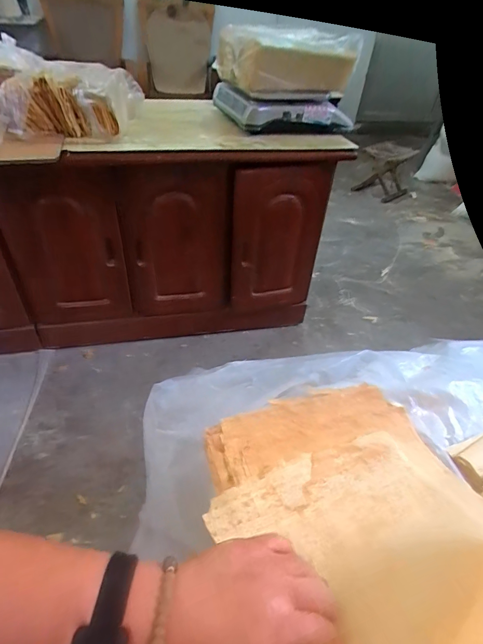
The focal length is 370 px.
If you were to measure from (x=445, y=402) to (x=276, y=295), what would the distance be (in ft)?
2.635

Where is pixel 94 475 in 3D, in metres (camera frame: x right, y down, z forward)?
(-0.391, 0.409, 0.987)

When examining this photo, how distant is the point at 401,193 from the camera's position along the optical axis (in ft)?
7.795

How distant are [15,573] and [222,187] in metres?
0.963

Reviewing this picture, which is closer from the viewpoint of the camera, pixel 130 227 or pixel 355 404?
pixel 355 404

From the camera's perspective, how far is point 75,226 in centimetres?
103.7

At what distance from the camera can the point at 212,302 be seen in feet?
4.400

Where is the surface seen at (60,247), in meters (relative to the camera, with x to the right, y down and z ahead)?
(-0.531, -0.217, 1.090)

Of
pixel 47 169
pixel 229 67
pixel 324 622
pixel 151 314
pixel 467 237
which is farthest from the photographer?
pixel 467 237

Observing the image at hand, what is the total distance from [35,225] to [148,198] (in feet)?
1.025

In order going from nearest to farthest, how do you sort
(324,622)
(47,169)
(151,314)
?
1. (324,622)
2. (47,169)
3. (151,314)

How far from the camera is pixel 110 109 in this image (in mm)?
844

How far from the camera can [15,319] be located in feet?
3.941

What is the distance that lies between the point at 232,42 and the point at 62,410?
3.642ft

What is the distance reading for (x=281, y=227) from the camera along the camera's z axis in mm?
1144

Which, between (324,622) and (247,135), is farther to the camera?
(247,135)

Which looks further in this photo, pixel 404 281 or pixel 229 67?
pixel 404 281

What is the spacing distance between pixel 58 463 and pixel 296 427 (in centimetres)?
77.6

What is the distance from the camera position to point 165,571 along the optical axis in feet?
0.950

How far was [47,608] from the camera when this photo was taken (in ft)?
0.849

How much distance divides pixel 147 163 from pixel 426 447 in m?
0.832

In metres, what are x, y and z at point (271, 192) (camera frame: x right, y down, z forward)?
(0.087, -0.369, 1.060)

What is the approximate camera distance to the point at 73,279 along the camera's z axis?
1184mm
